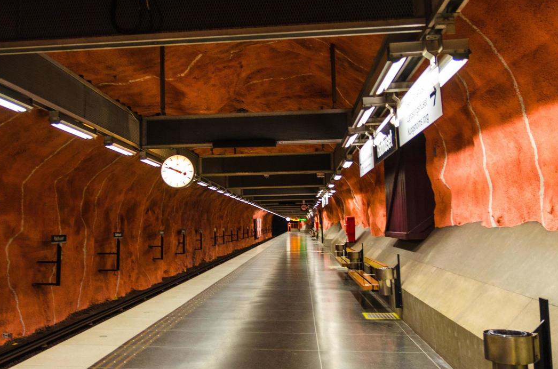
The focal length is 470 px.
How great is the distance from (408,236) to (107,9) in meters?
7.15

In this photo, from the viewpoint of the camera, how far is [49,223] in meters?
9.02

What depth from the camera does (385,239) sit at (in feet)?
43.5

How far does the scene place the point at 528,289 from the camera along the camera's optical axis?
4.41 metres

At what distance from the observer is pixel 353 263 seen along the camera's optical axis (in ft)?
43.5

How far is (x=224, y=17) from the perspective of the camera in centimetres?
355

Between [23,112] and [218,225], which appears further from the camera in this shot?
[218,225]

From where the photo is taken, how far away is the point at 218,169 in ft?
51.1

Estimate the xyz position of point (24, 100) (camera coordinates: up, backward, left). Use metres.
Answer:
(1.01, -5.43, 3.06)

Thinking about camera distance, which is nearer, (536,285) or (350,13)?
(350,13)

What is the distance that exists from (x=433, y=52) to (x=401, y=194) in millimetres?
6235

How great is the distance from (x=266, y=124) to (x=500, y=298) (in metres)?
5.19

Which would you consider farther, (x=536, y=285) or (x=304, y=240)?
(x=304, y=240)

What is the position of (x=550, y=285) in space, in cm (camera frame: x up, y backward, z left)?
(-82, -412, -222)

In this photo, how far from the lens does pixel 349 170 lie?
16.7m

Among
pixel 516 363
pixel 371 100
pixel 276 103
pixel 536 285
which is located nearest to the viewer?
pixel 516 363

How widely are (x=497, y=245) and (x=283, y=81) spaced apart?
18.9 feet

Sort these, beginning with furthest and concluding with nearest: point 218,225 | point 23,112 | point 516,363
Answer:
point 218,225 > point 23,112 > point 516,363

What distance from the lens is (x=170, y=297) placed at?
36.2 ft

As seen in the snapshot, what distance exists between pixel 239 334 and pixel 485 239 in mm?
3742

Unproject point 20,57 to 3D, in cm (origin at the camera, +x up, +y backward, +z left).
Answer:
(152, -538, 310)

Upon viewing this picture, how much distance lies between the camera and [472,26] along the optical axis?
4.45 meters

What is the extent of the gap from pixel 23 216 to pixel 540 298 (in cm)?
783
